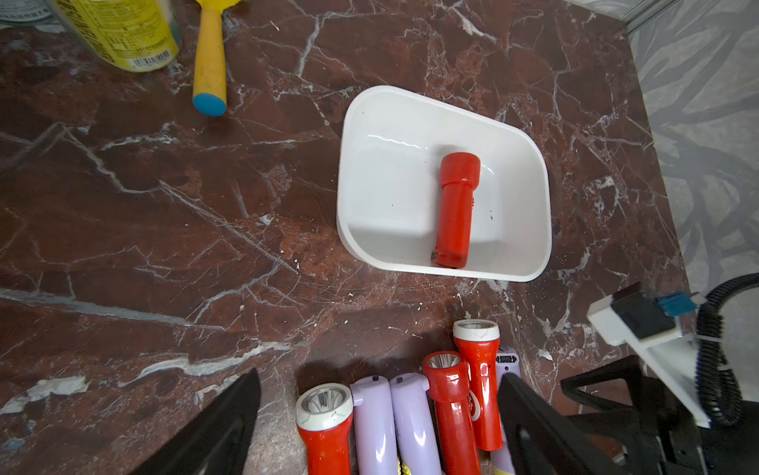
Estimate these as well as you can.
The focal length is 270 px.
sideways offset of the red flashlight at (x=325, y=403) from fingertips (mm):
45 left
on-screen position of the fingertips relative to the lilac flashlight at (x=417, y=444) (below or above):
above
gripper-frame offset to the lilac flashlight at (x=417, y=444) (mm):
37 right, 182 down and 75 forward
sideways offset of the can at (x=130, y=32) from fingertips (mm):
192 left
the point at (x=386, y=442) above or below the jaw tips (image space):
below
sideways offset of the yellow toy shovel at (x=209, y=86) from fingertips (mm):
144 left
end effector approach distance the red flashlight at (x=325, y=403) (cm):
8.2
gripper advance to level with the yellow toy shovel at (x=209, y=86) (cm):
19.5
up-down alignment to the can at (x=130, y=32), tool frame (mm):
127 up
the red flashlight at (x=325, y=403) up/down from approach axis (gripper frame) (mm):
136 down
